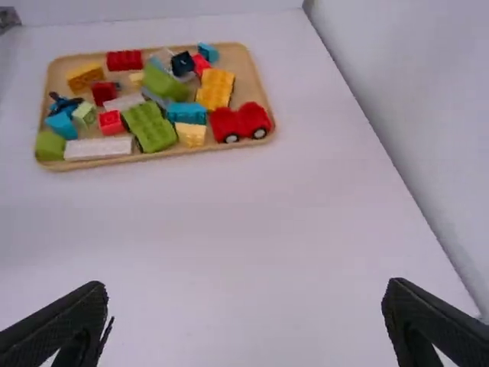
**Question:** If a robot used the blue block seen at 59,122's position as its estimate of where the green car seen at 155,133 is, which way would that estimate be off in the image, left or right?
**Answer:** Left

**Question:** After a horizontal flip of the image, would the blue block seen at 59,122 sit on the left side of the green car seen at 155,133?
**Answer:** No

